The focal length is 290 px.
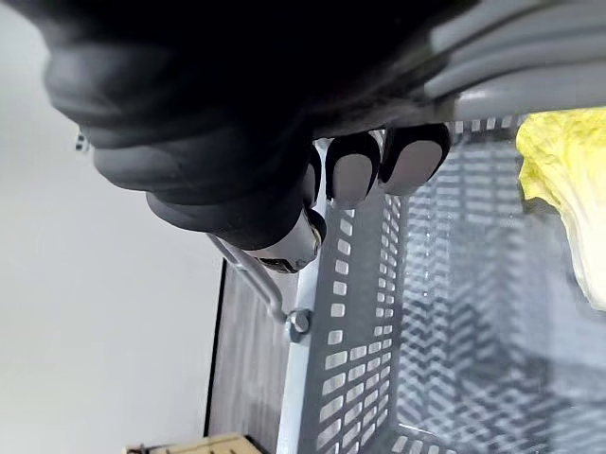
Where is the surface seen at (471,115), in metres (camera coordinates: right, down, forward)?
(0.046, -0.032, 0.075)

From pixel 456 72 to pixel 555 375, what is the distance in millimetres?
289

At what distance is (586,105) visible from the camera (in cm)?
6.4

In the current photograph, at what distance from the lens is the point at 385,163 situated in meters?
0.101

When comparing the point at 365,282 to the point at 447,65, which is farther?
the point at 365,282

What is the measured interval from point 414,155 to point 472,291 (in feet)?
0.780

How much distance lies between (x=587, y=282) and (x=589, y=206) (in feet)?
0.183

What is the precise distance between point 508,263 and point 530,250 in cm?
2.0

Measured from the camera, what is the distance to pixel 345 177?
10.1 cm

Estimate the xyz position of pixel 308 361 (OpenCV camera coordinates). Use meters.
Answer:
(0.007, 0.071, 0.163)

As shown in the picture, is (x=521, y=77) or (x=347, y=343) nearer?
(x=521, y=77)

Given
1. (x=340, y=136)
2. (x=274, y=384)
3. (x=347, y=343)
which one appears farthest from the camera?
(x=274, y=384)

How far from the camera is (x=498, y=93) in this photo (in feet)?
0.219

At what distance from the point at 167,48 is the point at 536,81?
0.241 ft

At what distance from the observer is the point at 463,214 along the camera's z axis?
11.19 inches

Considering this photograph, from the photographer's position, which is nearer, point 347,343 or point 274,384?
point 347,343

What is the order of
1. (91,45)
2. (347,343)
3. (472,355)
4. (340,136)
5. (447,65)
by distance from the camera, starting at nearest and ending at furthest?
1. (91,45)
2. (447,65)
3. (340,136)
4. (347,343)
5. (472,355)

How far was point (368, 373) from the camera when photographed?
0.231 metres

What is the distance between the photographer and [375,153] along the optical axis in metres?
0.094

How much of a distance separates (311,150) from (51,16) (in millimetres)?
56

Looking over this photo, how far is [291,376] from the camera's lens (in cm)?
16.5

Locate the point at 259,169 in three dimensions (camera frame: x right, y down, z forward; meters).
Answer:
(-0.008, -0.015, 0.063)

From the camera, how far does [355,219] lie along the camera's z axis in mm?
195
